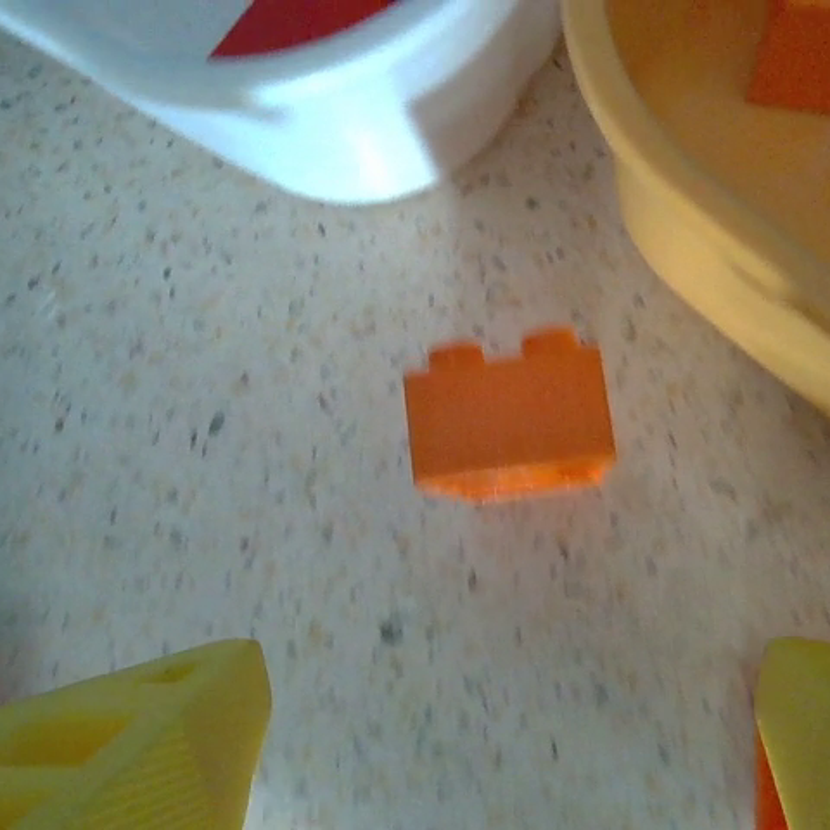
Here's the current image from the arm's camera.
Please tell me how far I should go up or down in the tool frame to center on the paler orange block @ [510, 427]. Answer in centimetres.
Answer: It's 2.5 centimetres up in the gripper's frame.
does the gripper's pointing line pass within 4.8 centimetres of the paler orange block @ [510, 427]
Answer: yes
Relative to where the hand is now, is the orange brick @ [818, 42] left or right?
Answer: Should be right.
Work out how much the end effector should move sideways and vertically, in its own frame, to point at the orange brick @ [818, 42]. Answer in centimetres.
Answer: The gripper should go 6.2 centimetres right and 8.1 centimetres up.
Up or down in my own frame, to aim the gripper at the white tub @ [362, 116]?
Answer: In gripper coordinates, pointing straight at the white tub @ [362, 116] requires the gripper to move up.
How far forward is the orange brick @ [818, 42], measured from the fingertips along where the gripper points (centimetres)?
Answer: Around 8.7 centimetres forward.
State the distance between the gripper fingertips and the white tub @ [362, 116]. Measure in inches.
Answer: The gap is 3.7 inches.
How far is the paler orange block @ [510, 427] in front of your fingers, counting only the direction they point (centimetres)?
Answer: Around 2.6 centimetres forward.
